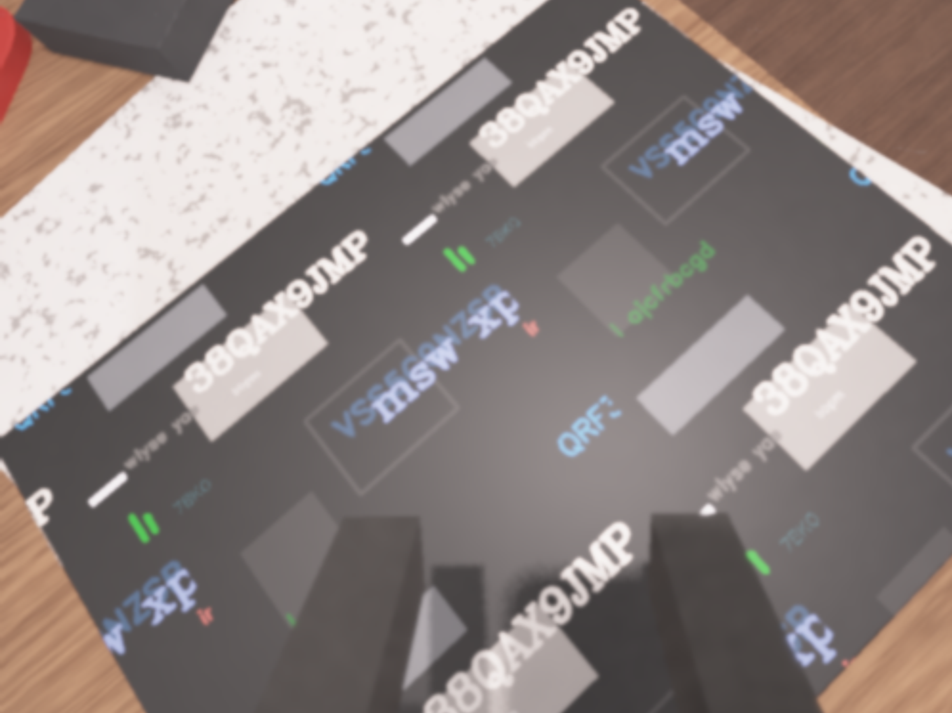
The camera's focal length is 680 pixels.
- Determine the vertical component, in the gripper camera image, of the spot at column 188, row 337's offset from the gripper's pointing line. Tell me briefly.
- Offset is 0.1 inches up.
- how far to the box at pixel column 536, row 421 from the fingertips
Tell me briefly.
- Estimated at 2.9 inches.
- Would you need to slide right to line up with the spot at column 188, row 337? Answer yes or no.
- no
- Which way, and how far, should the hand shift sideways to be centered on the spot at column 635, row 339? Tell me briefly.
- It comes to 1.1 inches right.
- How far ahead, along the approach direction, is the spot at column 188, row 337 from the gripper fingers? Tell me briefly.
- Approximately 3.8 inches.
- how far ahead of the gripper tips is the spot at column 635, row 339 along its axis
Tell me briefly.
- 3.3 inches along the approach axis.
